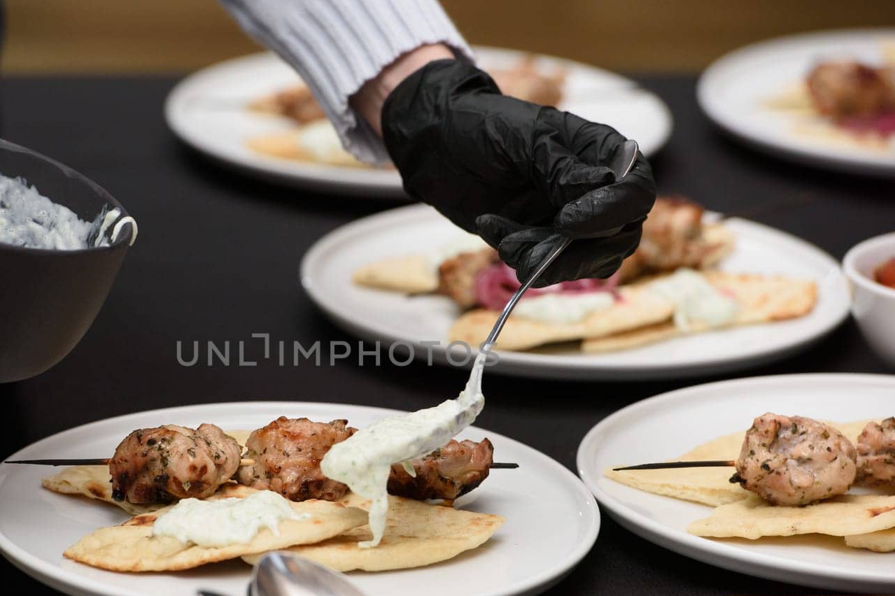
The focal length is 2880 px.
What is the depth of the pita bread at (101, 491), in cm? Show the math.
Edge pixels: (49, 476), (161, 508)
Physical size ≈ 5.4 cm
Size in pixels = √((161 - 49)² + (508 - 476)²) = 116 px
Depth = focal length × physical size / size in pixels = 2880 × 5.4 / 116 = 134.1 cm
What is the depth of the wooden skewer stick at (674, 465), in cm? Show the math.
Edge pixels: (613, 467), (735, 463)
Physical size ≈ 5.8 cm
Size in pixels = √((735 - 613)² + (467 - 463)²) = 122 px
Depth = focal length × physical size / size in pixels = 2880 × 5.8 / 122 = 136.9 cm
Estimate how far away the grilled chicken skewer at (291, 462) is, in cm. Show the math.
Edge pixels: (4, 462), (493, 452)
Physical size ≈ 22.5 cm
Size in pixels = √((493 - 4)² + (462 - 452)²) = 489 px
Depth = focal length × physical size / size in pixels = 2880 × 22.5 / 489 = 132.5 cm
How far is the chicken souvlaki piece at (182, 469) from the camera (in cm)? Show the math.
Edge pixels: (108, 467), (241, 459)
Physical size ≈ 6.1 cm
Size in pixels = √((241 - 108)² + (467 - 459)²) = 133 px
Depth = focal length × physical size / size in pixels = 2880 × 6.1 / 133 = 132.1 cm
